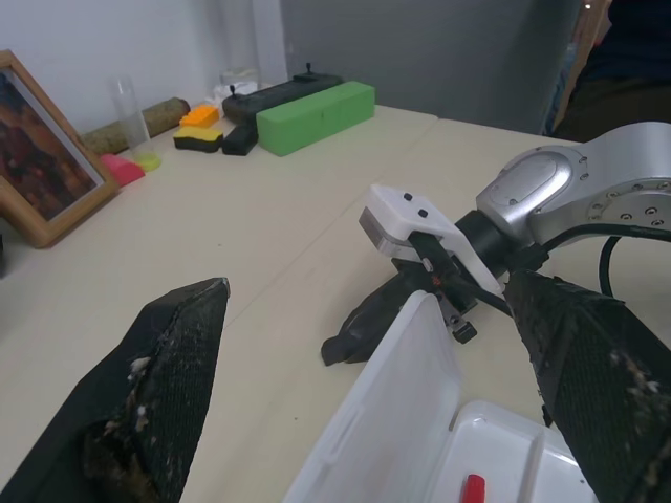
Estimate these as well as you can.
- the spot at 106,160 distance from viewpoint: 21.3 in
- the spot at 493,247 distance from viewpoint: 10.5 in
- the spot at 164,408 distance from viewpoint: 2.6 in
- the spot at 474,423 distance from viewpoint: 10.2 in
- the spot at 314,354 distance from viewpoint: 12.1 in
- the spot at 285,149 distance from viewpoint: 22.8 in
